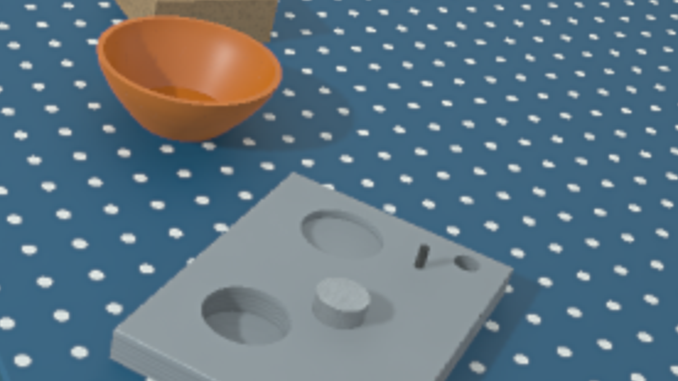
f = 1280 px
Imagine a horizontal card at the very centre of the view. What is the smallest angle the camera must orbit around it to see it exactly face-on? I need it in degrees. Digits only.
59
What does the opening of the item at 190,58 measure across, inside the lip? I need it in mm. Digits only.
96
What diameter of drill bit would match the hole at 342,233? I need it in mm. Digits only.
42
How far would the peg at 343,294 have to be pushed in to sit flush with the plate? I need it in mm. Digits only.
10
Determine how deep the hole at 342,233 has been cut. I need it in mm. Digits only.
5
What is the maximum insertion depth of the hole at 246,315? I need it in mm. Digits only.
14
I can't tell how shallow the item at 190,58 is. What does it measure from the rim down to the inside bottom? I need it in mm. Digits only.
33
